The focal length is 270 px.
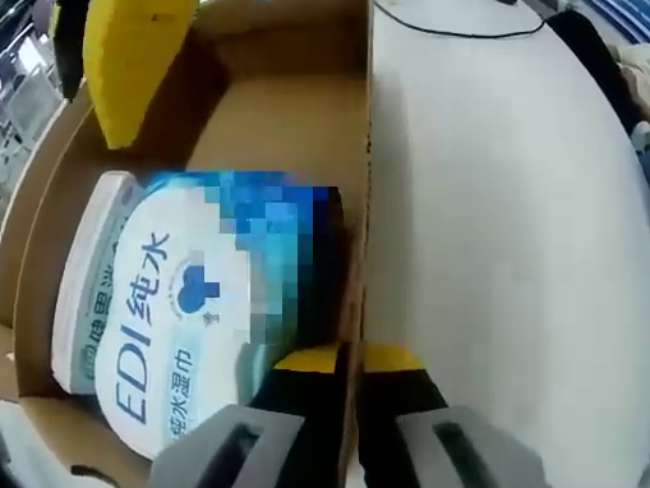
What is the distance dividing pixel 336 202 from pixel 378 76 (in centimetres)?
15.0

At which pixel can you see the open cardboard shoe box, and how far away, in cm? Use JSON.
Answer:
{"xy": [264, 133], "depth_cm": 17.7}

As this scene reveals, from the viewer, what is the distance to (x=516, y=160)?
14.8 cm

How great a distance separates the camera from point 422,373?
0.251 feet

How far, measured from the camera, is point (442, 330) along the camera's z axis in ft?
0.40

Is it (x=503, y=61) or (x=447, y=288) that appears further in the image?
(x=503, y=61)

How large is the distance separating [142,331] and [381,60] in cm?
25.9

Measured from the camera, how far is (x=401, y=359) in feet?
0.28

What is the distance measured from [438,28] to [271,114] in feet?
0.75

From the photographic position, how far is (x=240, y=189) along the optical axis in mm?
101

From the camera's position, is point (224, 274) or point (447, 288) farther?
point (447, 288)

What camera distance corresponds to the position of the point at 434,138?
6.37 inches

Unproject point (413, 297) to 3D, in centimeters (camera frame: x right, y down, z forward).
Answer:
(4.5, 2.8, 13.1)

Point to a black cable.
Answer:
[465,36]

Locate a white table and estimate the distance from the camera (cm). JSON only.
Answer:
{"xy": [507, 208], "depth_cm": 13.8}

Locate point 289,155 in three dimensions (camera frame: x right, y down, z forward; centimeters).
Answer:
(-2.4, -5.7, 16.7)

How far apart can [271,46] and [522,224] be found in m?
0.23

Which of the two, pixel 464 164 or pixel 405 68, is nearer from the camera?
pixel 464 164

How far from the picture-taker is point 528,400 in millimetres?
98

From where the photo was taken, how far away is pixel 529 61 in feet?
0.61
